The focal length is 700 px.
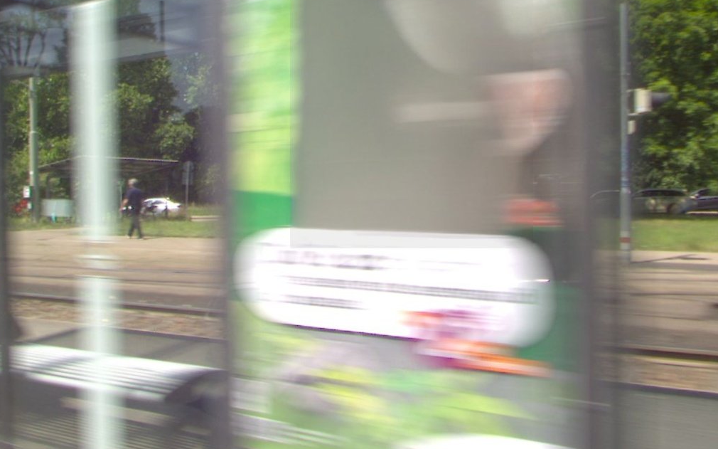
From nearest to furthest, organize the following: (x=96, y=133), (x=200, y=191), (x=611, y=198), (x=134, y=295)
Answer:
1. (x=611, y=198)
2. (x=96, y=133)
3. (x=134, y=295)
4. (x=200, y=191)

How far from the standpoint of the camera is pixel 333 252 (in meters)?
2.42

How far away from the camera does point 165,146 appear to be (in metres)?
58.8

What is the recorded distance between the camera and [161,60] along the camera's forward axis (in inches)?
190

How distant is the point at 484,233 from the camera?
2208 millimetres

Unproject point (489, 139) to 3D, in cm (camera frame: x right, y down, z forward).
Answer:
(40, -26, 221)

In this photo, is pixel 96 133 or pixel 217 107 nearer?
pixel 217 107

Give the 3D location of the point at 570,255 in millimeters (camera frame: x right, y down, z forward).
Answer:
(601, 85, 2061)

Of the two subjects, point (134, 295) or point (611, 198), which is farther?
point (134, 295)

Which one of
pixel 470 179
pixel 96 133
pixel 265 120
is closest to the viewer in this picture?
pixel 470 179

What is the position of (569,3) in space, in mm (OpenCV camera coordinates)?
(596, -607, 2032)

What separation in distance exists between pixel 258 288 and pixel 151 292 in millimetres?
8223

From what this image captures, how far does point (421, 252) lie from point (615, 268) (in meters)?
0.58

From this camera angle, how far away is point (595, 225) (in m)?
2.08

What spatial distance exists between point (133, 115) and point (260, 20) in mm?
59770

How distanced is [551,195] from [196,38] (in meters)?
3.20

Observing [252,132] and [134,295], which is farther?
[134,295]

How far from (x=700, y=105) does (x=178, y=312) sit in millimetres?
24185

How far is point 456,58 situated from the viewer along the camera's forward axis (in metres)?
2.23

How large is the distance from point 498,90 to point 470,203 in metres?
0.35

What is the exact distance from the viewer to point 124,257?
16.0 meters

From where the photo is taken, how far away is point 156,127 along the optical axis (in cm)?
6051

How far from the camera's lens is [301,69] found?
97.1 inches
